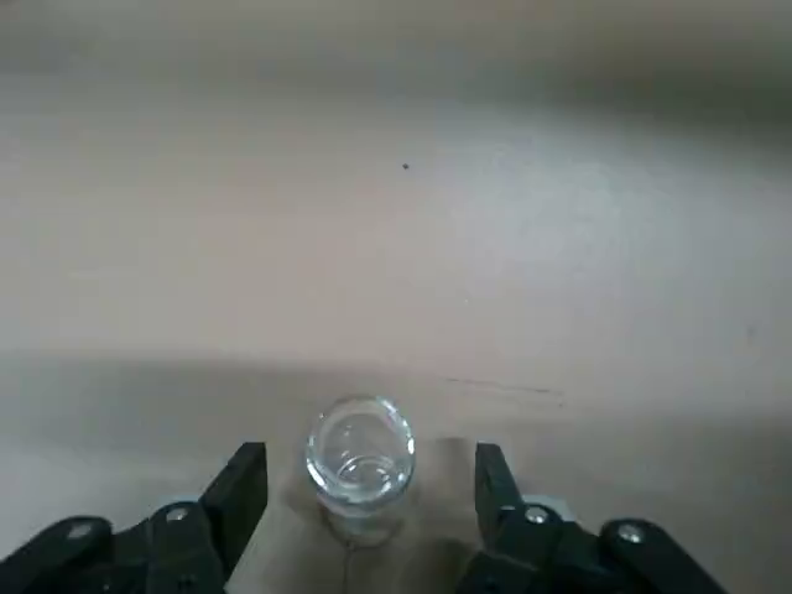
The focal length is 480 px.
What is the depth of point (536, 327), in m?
0.200
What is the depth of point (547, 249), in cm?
22.0
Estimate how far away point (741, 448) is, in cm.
17.5
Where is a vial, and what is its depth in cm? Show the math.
Pixel: (361, 459)
Endpoints: (307, 470), (412, 470)
Apparent size = 412 − 307 = 105 px
True size ≈ 2.5 cm
Distance = focal length × true size ÷ apparent size = 480 × 2.5 ÷ 105 = 11.4 cm
